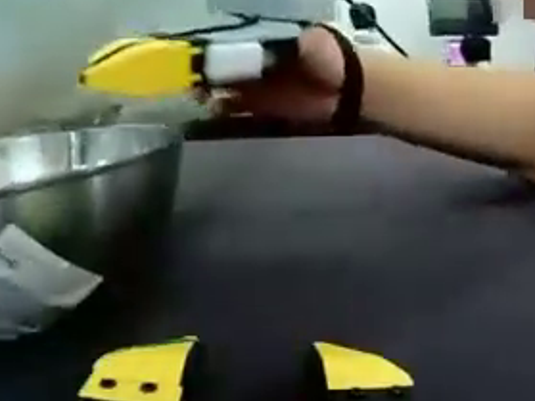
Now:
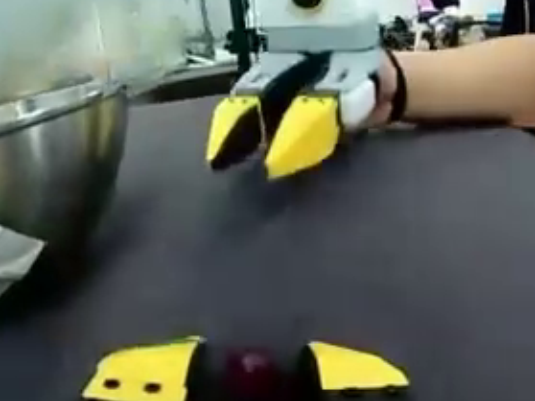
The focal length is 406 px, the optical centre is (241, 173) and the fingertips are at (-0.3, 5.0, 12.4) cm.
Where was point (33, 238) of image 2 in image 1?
[91, 273]
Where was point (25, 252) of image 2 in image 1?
[84, 284]
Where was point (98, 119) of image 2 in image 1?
[157, 169]
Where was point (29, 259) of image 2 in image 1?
[86, 292]
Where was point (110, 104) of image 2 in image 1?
[168, 154]
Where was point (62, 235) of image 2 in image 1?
[115, 271]
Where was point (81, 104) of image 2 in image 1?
[143, 156]
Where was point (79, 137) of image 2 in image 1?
[139, 184]
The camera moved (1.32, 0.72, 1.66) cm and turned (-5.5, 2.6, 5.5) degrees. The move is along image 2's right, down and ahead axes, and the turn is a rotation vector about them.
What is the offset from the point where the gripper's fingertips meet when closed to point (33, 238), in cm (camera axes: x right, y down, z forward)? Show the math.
In image 1: (91, 273)
Lens distortion: too large to triangulate
Depth by eye ~ 13.7 cm
Right of the camera ~ -7.8 cm
Down from the camera ~ 2.4 cm
Offset = (right, down, depth) - fingertips = (-7.8, 2.4, 13.7) - (-0.3, 5.0, 12.4) = (-7.5, -2.6, 1.3) cm
Between the fingers? no
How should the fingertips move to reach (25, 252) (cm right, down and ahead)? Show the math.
In image 1: (84, 284)
Lens distortion: too large to triangulate
Depth by eye ~ 13.5 cm
Right of the camera ~ -8.1 cm
Down from the camera ~ 2.9 cm
Offset = (right, down, depth) - fingertips = (-8.1, 2.9, 13.5) - (-0.3, 5.0, 12.4) = (-7.8, -2.1, 1.1) cm
Between the fingers? no
